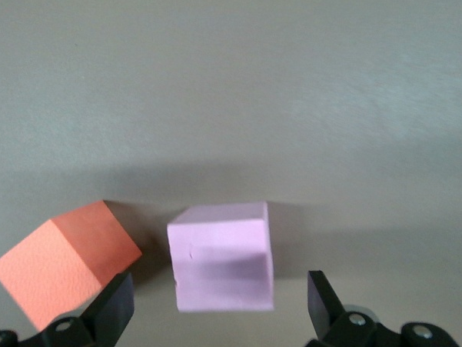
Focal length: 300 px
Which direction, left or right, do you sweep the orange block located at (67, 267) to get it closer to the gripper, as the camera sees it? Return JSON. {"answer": "right"}
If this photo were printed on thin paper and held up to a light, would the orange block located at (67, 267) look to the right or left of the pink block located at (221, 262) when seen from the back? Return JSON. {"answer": "right"}
